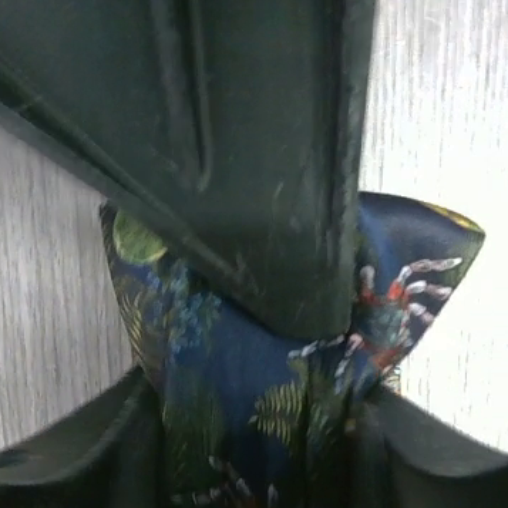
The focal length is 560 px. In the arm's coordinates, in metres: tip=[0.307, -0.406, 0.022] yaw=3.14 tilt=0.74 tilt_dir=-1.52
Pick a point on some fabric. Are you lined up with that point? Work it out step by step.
Fabric: at (259, 403)
Spot straight below the gripper: (253, 353)
Gap right in the image ≈ 0.004 m
Gap up in the image ≈ 0.006 m (as if seen from straight overhead; perspective puts the point's pixel below the landing spot)
Image right, in the arm's axes = (cos(yaw), sin(yaw)) = (cos(3.14), sin(3.14)) = (-1.000, 0.002)
Image up, in the arm's axes = (-sin(yaw), cos(yaw)) = (-0.002, -1.000)
Move = gap right × image right + gap up × image up = 0.004 × (-1.000, 0.002) + 0.006 × (-0.002, -1.000) = (-0.004, -0.006) m
Target = tip + move = (0.307, -0.406) + (-0.004, -0.006) = (0.303, -0.412) m
Distance to move = √((-0.004)² + (-0.006)²) = 0.007 m
Lined up (within 0.02 m)? 0.007 < 0.02, so yes
